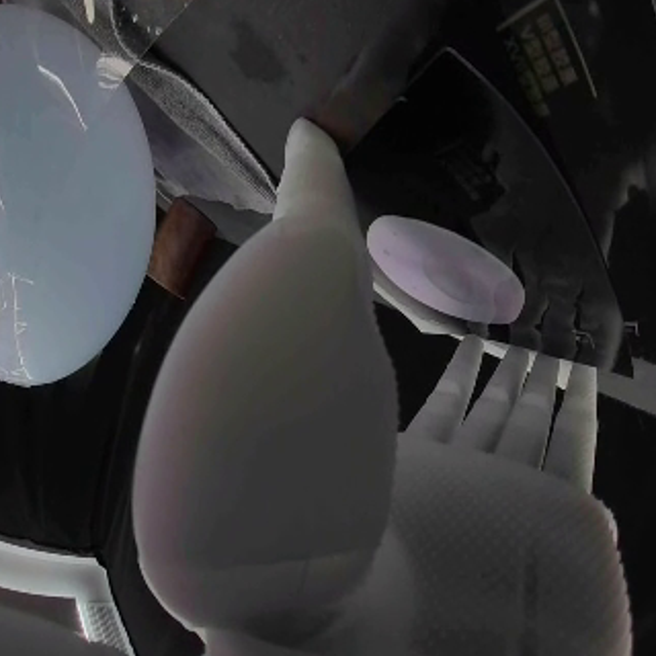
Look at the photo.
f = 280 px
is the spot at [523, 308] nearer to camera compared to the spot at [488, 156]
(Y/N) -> N
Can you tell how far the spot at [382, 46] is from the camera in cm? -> It's roughly 5.9 centimeters from the lens.
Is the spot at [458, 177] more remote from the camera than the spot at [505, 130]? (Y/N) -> Y
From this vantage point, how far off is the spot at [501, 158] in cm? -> Roughly 6.2 centimeters.
